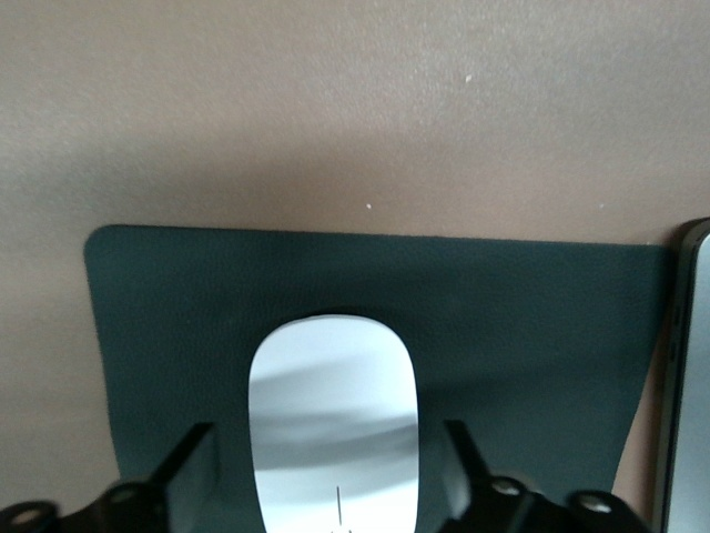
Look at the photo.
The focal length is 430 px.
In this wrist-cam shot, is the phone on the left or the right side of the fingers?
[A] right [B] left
A
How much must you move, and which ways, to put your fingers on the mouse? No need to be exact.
Right 0 cm; up 2 cm; back 2 cm.
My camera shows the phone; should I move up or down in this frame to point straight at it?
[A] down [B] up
A
